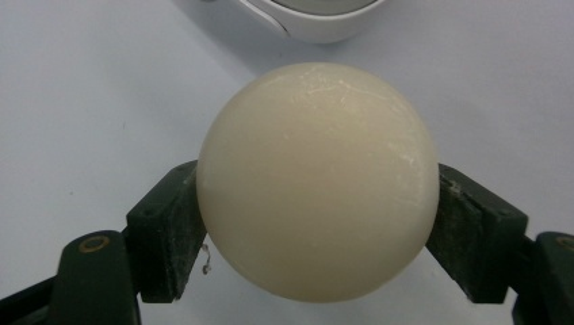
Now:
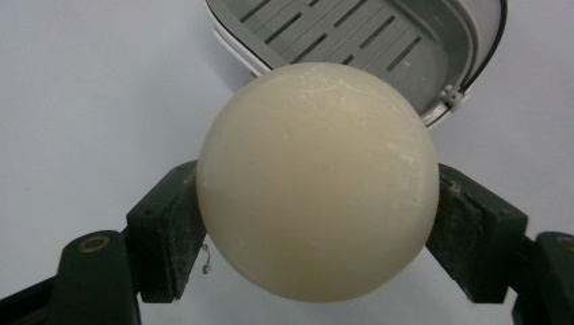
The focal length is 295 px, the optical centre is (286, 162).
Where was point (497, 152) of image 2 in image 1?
[456, 58]
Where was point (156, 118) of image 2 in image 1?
[109, 51]
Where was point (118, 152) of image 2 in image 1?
[71, 88]
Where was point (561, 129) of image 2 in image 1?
[519, 30]
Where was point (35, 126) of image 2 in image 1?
out of view
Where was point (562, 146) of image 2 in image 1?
[521, 48]
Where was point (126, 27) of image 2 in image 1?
out of view
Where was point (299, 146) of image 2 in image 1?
moved
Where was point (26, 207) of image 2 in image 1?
out of view
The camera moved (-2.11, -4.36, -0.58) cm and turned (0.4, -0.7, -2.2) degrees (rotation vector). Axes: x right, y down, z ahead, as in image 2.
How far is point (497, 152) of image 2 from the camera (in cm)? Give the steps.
Same point in image 1: (456, 58)
Lens distortion: small
With the camera's turn undone = (456, 58) rotated by (-0.4, 0.7, 2.2) degrees = (464, 66)
Shift in y = 66 - 152 = -86 px
Pixels from centre = 66 - 162 = -96 px
Depth = (focal length * move down - pixels from centre * move ahead) / shift = (295 * (-4.36) - (-96) * (-0.58)) / (-86) = (-1286.2 - 55.68) / (-86) = -1341.88 / (-86) = 15.6 cm
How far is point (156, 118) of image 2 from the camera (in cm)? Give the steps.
Same point in image 1: (109, 51)
Lens distortion: small
With the camera's turn undone = (109, 51) rotated by (-0.4, 0.7, 2.2) degrees = (119, 48)
Shift in y = 48 - 118 = -70 px
Pixels from centre = 48 - 162 = -114 px
Depth = (focal length * move down - pixels from centre * move ahead) / shift = (295 * (-4.36) - (-114) * (-0.58)) / (-70) = (-1286.2 - 66.12) / (-70) = -1352.32 / (-70) = 19.3 cm
